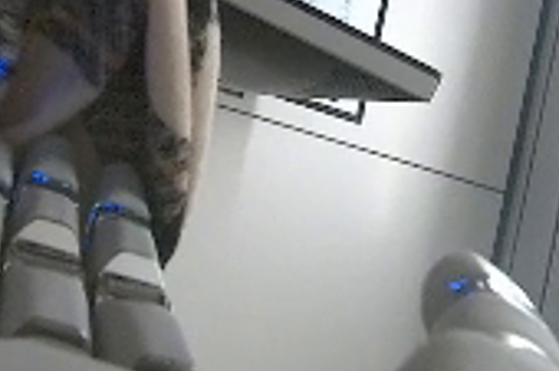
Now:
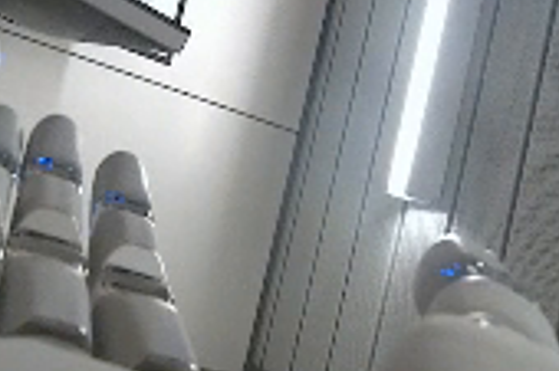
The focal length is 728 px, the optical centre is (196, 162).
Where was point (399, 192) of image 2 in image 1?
out of view
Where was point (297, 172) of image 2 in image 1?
[506, 237]
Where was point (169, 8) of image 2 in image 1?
hidden
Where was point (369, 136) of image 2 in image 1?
out of view
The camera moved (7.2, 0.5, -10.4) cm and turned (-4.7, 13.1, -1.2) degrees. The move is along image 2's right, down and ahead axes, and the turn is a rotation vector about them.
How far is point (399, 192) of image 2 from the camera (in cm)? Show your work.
Match in image 1: out of view, so can't triangulate
Estimated depth ≈ 200.8 cm
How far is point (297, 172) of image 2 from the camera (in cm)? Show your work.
Match in image 1: (506, 237)
Lens distortion: small, but non-square pixels can throw off triangulation
Estimated depth ≈ 265.0 cm
